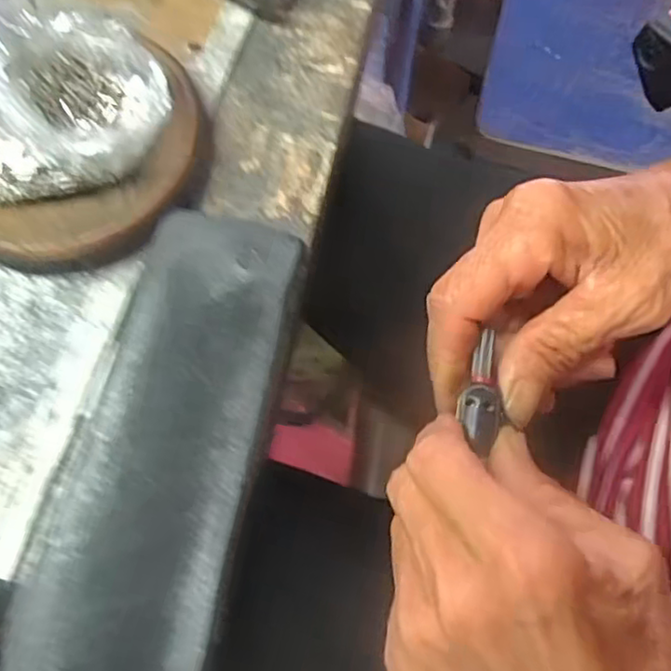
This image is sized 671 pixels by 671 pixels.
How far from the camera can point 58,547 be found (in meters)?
0.211

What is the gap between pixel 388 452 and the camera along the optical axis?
0.502 m

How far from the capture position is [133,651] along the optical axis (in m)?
0.201

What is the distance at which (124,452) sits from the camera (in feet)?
0.731

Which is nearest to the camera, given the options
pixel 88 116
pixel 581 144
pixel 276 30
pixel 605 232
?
pixel 605 232

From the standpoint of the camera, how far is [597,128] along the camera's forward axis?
92.1 centimetres

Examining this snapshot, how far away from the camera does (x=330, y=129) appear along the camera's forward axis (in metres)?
0.287

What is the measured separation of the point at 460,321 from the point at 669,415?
0.377ft

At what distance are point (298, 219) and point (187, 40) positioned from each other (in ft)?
0.356

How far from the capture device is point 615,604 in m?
0.171

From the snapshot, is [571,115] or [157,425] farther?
[571,115]

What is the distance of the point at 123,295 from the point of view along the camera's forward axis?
0.253 metres

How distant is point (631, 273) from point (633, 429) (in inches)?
4.21

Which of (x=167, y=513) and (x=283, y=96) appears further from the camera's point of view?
(x=283, y=96)

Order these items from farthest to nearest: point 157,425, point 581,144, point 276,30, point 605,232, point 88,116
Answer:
1. point 581,144
2. point 276,30
3. point 88,116
4. point 157,425
5. point 605,232

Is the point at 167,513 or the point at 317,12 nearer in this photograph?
the point at 167,513

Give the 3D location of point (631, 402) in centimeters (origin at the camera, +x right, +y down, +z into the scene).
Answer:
(13.2, 2.9, 29.8)

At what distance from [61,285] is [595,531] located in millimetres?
209

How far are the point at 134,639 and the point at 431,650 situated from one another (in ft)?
0.301

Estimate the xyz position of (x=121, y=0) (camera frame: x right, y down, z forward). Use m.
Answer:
(-0.104, -0.163, 0.305)

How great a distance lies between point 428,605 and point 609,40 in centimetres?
101.3

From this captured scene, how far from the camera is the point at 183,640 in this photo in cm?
20.3

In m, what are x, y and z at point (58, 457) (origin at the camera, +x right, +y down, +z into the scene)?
(-0.101, 0.044, 0.233)
